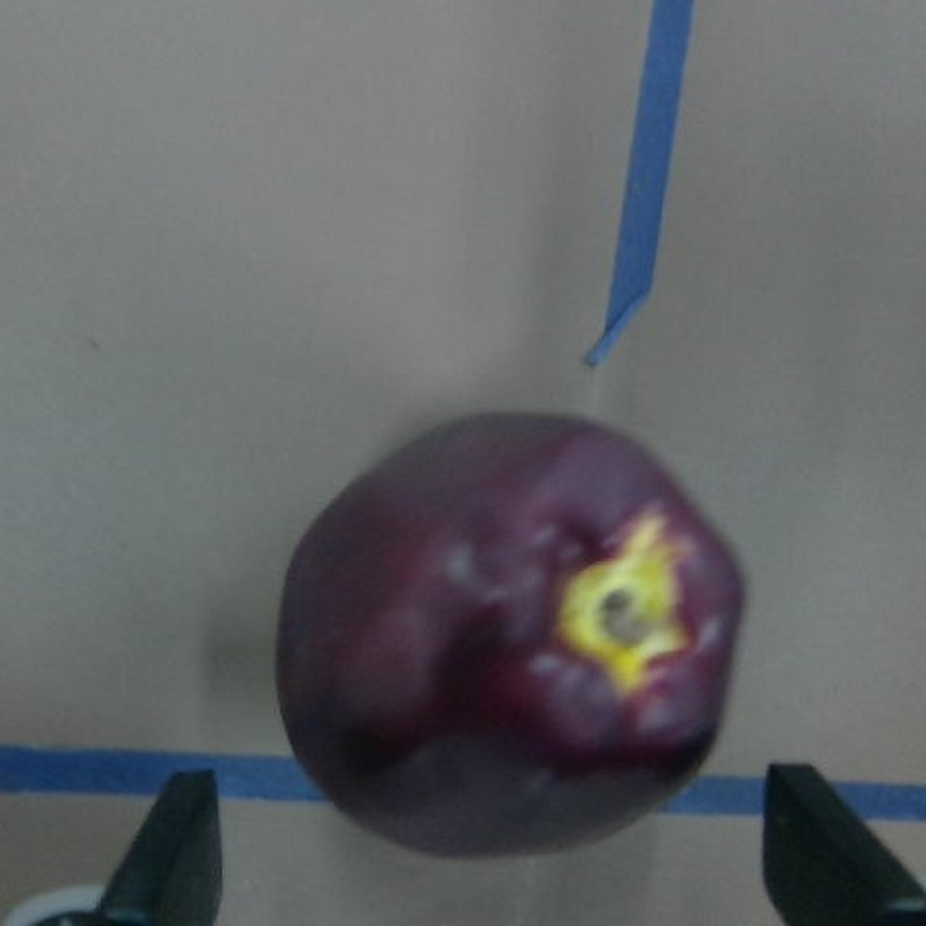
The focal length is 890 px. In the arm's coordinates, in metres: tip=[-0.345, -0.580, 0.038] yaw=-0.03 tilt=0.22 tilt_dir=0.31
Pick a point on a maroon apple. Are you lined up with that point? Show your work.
Maroon apple: at (512, 602)
Going straight down, the gripper lands at: (485, 787)
Error right in the image ≈ 0.001 m
Error up in the image ≈ 0.036 m
Image right, in the arm's axes = (cos(yaw), sin(yaw)) = (cos(-0.03), sin(-0.03)) = (1.000, -0.030)
Image up, in the arm's axes = (-sin(yaw), cos(yaw)) = (0.030, 1.000)
Move = error right × image right + error up × image up = 0.001 × (1.000, -0.030) + 0.036 × (0.030, 1.000) = (0.002, 0.036) m
New position = tip + move = (-0.345, -0.580) + (0.002, 0.036) = (-0.343, -0.544) m
Length of the move = √(0.002² + 0.036²) = 0.036 m
Lined up (within 0.02 m)? 0.036 ≥ 0.02, so no
